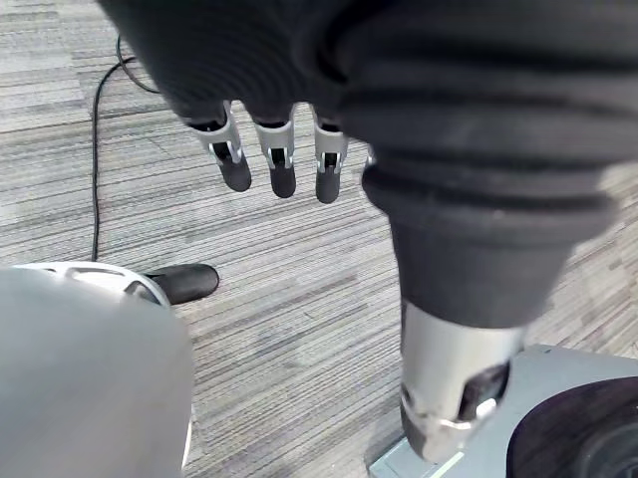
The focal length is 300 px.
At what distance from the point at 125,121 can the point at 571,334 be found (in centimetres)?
121.2

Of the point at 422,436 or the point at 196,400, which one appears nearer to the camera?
the point at 422,436

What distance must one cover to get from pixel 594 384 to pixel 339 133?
2.293 feet

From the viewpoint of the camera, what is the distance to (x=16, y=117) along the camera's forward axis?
471mm

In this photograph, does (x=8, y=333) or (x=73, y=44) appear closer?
(x=8, y=333)

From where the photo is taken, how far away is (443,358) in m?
0.08

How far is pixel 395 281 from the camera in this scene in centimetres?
69.7

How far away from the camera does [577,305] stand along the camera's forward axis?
893mm

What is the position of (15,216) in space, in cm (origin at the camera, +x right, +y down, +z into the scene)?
(-49.0, -5.0, 46.9)

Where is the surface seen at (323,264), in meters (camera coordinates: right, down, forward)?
(-0.008, 0.034, 0.640)

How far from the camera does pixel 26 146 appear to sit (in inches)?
18.70

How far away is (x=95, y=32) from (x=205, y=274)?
463 mm

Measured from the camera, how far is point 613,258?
971mm

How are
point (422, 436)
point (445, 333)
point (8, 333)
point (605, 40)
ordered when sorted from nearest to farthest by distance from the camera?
point (605, 40)
point (445, 333)
point (422, 436)
point (8, 333)

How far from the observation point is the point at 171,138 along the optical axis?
0.55 metres

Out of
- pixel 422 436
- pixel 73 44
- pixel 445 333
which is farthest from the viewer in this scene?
pixel 73 44

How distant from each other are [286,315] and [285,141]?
0.48 metres

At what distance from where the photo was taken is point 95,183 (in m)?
0.51

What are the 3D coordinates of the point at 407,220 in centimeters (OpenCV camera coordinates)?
(1.7, -0.6, 6.4)

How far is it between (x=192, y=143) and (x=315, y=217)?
0.27m

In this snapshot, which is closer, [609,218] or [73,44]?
[609,218]

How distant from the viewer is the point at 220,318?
55.7 centimetres

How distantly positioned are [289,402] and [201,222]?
1.261ft
